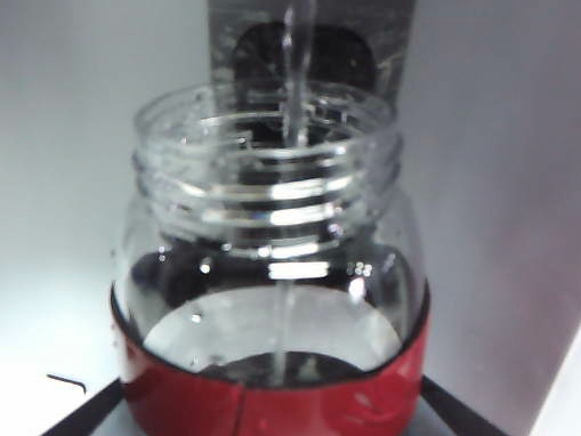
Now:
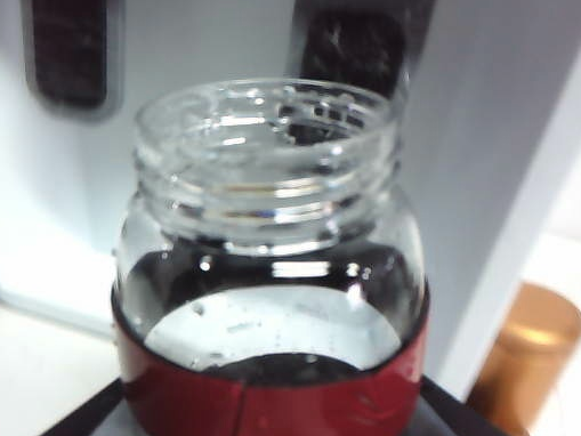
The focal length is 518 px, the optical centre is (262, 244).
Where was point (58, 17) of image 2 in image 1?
out of view
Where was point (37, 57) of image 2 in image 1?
out of view
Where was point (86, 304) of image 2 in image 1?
out of view
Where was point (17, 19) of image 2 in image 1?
out of view
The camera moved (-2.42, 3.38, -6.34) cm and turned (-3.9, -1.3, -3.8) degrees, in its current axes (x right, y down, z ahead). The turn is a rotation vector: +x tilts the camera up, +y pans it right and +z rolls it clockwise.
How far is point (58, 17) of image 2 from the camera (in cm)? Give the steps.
Match in image 1: out of view, so can't triangulate
Depth ≈ 19.5 cm
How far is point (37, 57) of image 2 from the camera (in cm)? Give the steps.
Match in image 1: out of view, so can't triangulate
Depth ≈ 20.6 cm
